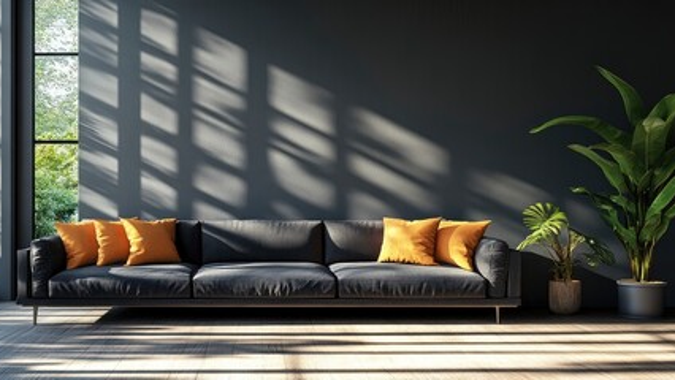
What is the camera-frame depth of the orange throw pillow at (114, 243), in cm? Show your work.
Edges: (110, 220), (110, 265)
Real size across the view ≈ 33.2 cm
Size in the image = 265 - 220 = 45 px
Focal length ≈ 820 px
Depth = focal length * real size / size in the image = 820 * 33.2 / 45 = 605.0 cm
